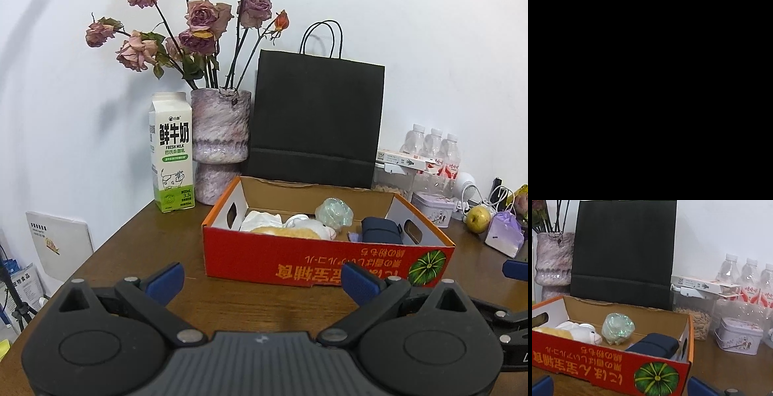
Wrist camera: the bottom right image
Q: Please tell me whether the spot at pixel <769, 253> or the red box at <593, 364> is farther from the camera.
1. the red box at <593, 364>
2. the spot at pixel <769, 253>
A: 2. the spot at pixel <769, 253>
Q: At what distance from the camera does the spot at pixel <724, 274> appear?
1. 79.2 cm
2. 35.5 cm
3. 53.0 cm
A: 3. 53.0 cm
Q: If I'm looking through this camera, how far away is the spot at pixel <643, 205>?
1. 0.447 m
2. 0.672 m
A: 1. 0.447 m
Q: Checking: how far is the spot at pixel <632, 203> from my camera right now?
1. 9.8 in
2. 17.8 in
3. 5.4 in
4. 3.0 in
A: 2. 17.8 in
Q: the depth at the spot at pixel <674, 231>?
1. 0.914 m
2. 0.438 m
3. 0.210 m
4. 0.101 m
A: 2. 0.438 m
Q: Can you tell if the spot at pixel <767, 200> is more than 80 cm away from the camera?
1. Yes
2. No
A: 2. No
